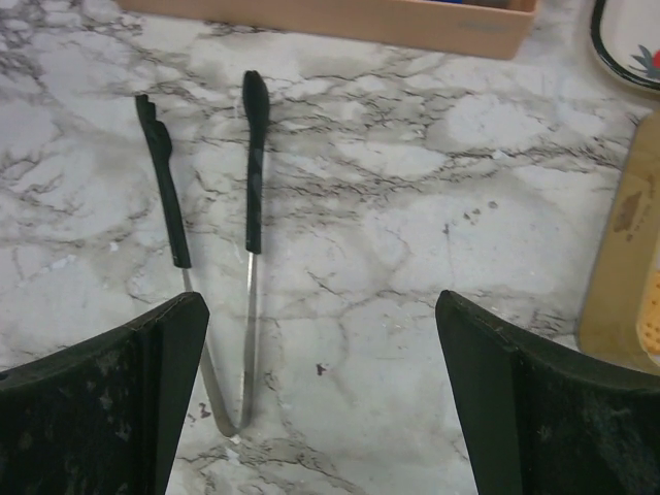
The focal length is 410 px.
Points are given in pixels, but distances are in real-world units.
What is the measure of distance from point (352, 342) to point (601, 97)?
244 mm

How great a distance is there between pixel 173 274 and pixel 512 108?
0.869 feet

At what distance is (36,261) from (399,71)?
0.301 m

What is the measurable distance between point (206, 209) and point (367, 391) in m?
0.165

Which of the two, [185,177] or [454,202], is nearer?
[454,202]

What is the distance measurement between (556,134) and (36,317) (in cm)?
38.5

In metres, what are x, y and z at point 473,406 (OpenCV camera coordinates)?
(0.038, 0.042, 0.109)

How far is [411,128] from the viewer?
288mm

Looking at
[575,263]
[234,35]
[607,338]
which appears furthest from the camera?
[234,35]

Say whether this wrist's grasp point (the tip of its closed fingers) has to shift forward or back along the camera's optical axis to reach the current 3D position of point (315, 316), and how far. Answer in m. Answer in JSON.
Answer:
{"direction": "forward", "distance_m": 0.114}

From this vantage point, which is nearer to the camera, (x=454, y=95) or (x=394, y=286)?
(x=394, y=286)

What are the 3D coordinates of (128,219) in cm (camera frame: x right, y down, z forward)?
(-14.9, -2.3, 29.2)

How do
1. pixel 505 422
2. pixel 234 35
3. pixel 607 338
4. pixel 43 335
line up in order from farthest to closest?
pixel 234 35, pixel 43 335, pixel 607 338, pixel 505 422

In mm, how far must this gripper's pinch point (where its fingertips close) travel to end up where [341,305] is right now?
116

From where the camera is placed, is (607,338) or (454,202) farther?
(454,202)

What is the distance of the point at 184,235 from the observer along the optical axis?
0.269 metres

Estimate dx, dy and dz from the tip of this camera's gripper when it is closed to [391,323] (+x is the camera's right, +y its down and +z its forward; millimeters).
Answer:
(43, 27, 109)

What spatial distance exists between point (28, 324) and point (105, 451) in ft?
0.835

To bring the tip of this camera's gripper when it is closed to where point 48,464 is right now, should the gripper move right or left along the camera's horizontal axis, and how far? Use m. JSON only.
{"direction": "left", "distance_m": 0.044}

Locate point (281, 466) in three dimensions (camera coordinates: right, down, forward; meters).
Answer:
(-0.032, 0.131, 0.244)

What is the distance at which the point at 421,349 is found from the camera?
25.2 centimetres

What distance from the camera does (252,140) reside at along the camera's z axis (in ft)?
0.863

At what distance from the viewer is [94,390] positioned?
0.272 ft

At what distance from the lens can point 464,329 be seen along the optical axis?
0.115 metres

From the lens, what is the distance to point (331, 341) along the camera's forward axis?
25.8cm

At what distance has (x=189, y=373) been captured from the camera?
0.133m

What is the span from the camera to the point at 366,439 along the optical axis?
24.3 centimetres
